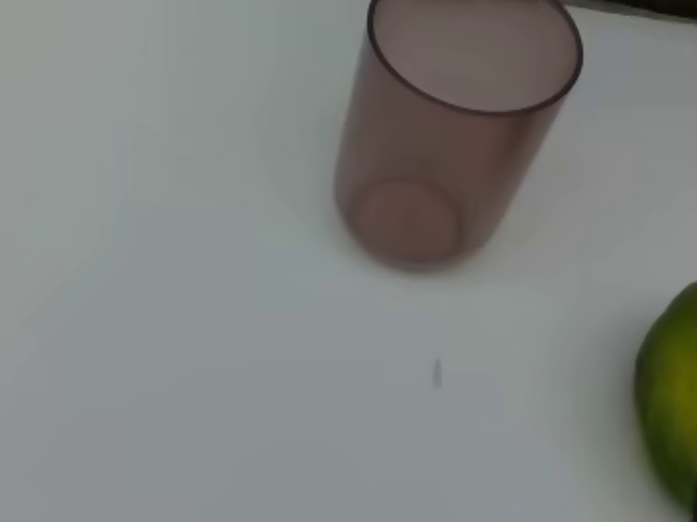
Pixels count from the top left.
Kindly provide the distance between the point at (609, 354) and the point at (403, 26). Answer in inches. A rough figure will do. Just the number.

5

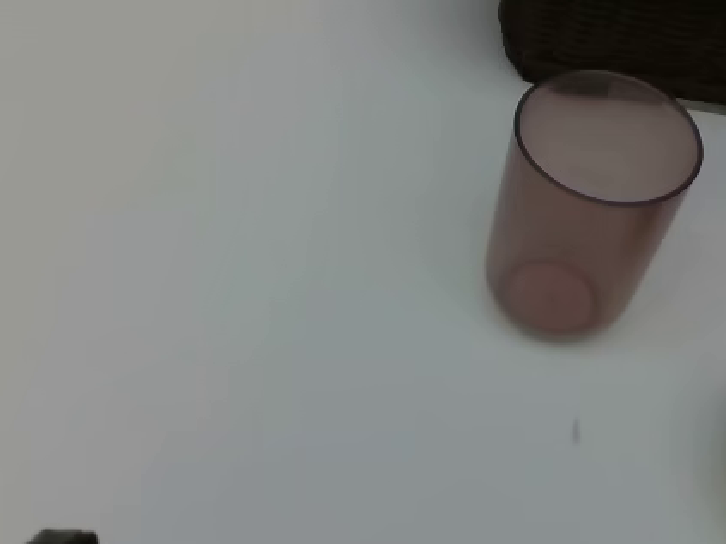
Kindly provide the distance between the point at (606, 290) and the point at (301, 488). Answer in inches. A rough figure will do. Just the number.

5

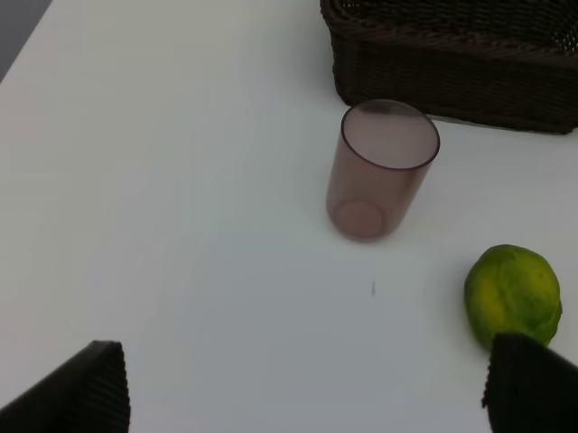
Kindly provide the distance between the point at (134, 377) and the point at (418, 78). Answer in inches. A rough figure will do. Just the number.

13

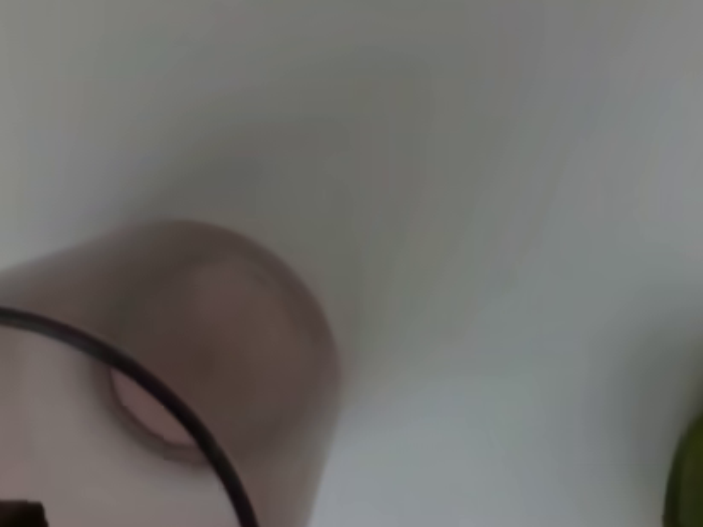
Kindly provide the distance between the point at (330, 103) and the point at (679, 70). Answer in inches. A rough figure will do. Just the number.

3

